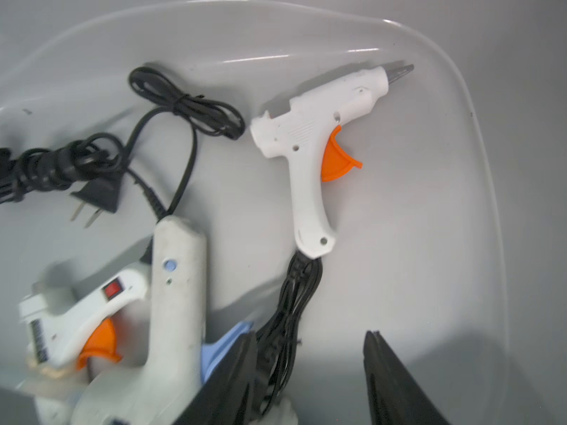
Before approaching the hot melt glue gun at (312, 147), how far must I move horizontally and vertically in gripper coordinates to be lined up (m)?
right: 0.002 m; up: 0.049 m
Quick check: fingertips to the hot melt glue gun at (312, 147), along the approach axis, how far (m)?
0.106 m
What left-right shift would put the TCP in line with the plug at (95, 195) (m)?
left: 0.168 m
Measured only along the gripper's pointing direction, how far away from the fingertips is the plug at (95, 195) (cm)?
10.8 cm
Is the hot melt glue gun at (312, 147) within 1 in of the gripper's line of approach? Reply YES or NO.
NO
